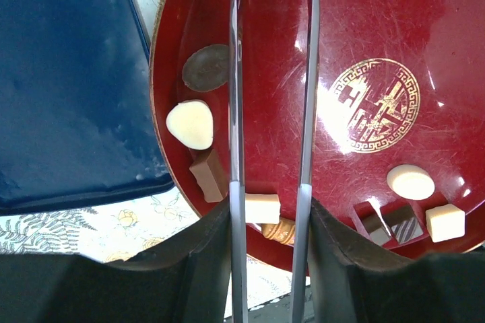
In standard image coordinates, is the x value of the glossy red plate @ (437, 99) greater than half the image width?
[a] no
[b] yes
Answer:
b
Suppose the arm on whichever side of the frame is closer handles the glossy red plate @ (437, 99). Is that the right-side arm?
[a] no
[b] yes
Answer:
b
